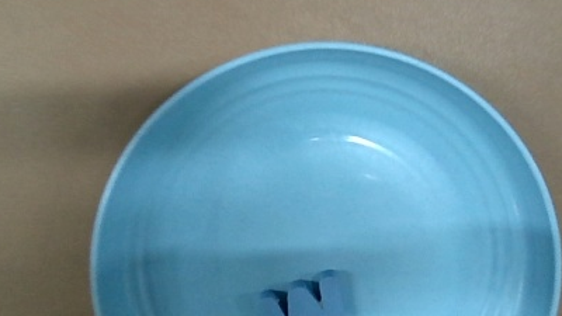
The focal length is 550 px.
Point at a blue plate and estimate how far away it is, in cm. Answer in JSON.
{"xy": [328, 202], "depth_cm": 24.3}
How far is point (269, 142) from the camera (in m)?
0.239
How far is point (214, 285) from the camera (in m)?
0.247
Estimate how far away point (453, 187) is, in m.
0.240
